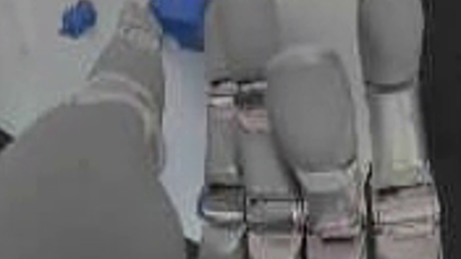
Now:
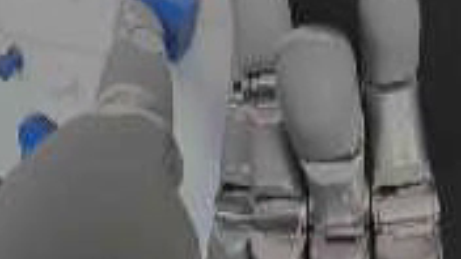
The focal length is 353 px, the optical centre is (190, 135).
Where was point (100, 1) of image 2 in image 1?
out of view
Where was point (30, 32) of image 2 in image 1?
out of view
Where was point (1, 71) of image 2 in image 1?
[71, 29]
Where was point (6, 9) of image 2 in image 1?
out of view
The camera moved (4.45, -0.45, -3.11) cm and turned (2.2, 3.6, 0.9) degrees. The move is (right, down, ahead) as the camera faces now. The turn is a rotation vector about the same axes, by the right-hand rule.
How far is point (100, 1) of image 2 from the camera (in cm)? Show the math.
Match in image 1: out of view, so can't triangulate
Depth by eye ≈ 14.5 cm
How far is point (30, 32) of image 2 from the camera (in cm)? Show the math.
Match in image 1: out of view, so can't triangulate
Depth by eye ≈ 18.3 cm
